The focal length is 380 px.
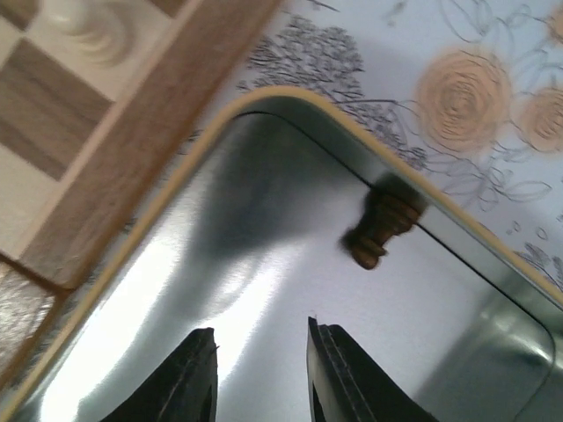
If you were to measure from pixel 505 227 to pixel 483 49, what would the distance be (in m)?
0.074

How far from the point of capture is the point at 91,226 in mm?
113

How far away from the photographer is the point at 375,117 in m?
0.150

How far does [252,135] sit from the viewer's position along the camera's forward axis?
0.139 meters

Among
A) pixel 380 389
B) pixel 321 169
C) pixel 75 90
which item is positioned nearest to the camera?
pixel 380 389

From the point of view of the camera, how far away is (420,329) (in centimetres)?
16.2

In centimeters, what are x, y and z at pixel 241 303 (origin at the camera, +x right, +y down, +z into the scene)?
(-1.6, 3.6, 14.7)

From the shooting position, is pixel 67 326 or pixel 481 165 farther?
pixel 481 165

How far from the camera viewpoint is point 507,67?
0.514 ft

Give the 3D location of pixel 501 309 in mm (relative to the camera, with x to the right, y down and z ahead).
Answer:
(95, 43, 167)

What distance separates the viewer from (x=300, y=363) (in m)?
0.155

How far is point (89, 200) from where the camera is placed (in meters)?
0.112

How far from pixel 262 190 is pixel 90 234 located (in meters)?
0.062

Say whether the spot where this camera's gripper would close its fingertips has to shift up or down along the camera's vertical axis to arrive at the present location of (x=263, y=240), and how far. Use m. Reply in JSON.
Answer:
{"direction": "up", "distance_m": 0.023}

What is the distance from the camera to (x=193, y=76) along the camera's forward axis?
11.3 centimetres

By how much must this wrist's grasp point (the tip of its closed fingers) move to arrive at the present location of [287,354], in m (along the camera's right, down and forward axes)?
(0.005, 0.024, 0.058)

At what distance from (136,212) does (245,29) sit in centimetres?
6.7

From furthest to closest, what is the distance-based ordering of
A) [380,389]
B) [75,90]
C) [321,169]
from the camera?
[321,169] → [75,90] → [380,389]

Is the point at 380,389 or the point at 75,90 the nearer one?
the point at 380,389

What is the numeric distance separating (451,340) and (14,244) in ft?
0.558

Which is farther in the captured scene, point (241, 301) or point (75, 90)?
point (241, 301)

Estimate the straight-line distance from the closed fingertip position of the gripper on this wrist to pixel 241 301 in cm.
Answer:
5.4

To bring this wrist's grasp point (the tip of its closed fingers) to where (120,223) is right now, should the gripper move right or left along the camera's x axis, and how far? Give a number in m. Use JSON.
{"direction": "left", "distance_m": 0.048}

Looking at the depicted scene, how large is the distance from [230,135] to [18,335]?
0.314 ft

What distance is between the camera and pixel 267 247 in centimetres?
14.6

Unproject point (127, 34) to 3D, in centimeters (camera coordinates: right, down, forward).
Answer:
(-4.5, -5.1, 10.7)

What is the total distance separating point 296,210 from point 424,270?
6.0cm
